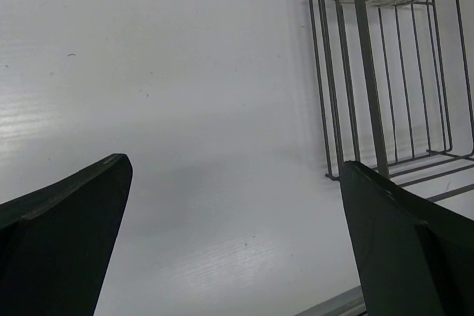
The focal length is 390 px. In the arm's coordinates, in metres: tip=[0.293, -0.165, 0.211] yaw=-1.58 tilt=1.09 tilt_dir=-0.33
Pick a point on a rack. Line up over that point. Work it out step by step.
Rack: at (420, 105)
Spot straight below the gripper: (120, 165)
Error right in the picture ≈ 0.371 m
Error up in the picture ≈ 0.079 m
Picture right, in the arm's axes = (cos(yaw), sin(yaw)) = (cos(-1.58), sin(-1.58)) = (-0.009, -1.000)
Picture up, in the arm's axes = (-sin(yaw), cos(yaw)) = (1.000, -0.009)
Move = error right × picture right + error up × picture up = 0.371 × (-0.009, -1.000) + 0.079 × (1.000, -0.009) = (0.076, -0.372) m
Target = tip + move = (0.293, -0.165) + (0.076, -0.372) = (0.369, -0.537) m
Length of the move = √(0.076² + (-0.372)²) = 0.380 m
Lined up already (within 0.02 m)? 0.380 ≥ 0.02, so no
